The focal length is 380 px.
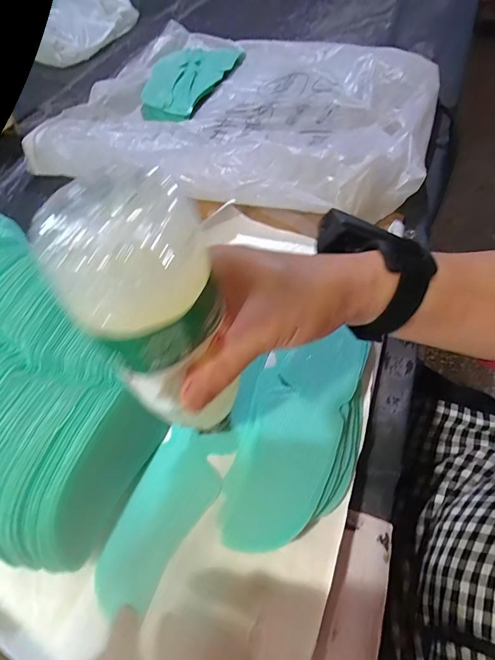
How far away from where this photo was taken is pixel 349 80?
59.2 cm

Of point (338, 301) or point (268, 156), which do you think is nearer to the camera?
point (338, 301)

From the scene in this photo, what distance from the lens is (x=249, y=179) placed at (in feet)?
1.45

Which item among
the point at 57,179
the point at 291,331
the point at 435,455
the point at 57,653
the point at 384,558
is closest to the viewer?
the point at 291,331

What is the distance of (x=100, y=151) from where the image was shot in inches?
19.72

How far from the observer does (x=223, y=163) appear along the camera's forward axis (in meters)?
0.45

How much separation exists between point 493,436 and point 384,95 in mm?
491

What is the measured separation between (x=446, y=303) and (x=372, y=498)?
6.60 inches

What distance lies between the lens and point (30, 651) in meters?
0.25

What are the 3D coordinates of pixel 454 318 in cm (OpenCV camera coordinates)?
(13.5, -0.8, 25.0)

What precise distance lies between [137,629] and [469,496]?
1.048ft

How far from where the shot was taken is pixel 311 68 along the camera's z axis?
24.99 inches

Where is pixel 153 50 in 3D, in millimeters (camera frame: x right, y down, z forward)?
(-178, -529, 724)

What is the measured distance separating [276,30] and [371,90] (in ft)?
1.38

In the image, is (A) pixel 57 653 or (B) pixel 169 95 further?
(B) pixel 169 95

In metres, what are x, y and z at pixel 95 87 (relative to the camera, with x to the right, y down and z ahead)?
(-0.232, -0.368, 0.582)

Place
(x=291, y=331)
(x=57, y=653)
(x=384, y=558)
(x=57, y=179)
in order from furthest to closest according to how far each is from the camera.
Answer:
1. (x=57, y=179)
2. (x=384, y=558)
3. (x=57, y=653)
4. (x=291, y=331)

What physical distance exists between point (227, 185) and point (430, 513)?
0.41 m

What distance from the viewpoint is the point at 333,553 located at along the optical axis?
0.902ft

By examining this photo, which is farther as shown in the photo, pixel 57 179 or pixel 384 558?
pixel 57 179

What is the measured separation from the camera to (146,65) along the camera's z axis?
2.250 ft

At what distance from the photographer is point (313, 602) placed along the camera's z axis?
0.842 feet

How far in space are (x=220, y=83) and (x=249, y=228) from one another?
0.37m
